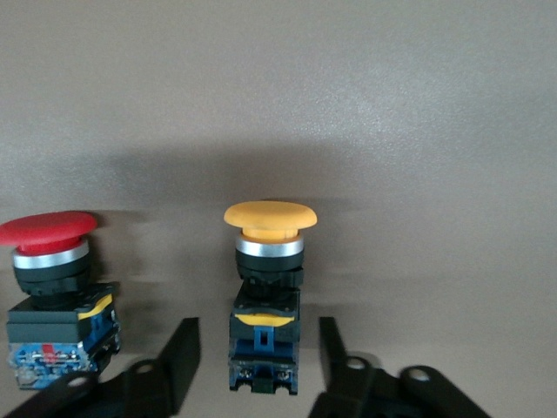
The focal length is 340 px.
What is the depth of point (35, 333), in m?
0.149
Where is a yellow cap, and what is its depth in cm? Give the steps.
Position in the image: (265, 221)
Edges: (225, 221), (316, 221)
Apparent size = 316 - 225 = 91 px
Physical size ≈ 3.8 cm
Distance from the camera = focal length * physical size / apparent size = 340 * 3.8 / 91 = 14.2 cm
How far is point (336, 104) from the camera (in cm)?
15.3
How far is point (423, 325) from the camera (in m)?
0.170
